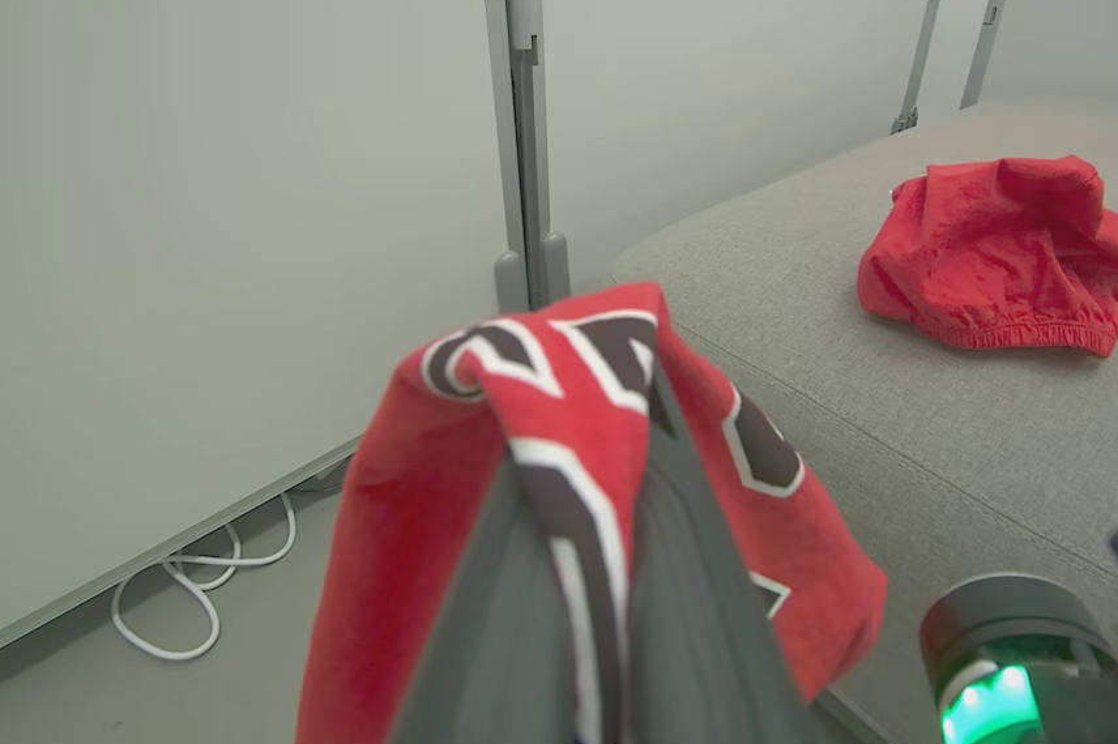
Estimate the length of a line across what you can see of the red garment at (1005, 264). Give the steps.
Actual size ~ 12.3 cm
Edges: (1001, 346), (1012, 158)
Size in the image = sqrt((1012 - 1001)**2 + (346 - 158)**2) = 188 px
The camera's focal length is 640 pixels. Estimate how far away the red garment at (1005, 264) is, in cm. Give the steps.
Depth = focal length * actual size / size in the image = 640 * 12.3 / 188 = 41.9 cm
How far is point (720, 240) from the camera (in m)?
0.603
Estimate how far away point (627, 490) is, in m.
0.068
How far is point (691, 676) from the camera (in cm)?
5.3
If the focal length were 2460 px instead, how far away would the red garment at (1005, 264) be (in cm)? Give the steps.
Depth = focal length * actual size / size in the image = 2460 * 12.3 / 188 = 160.9 cm
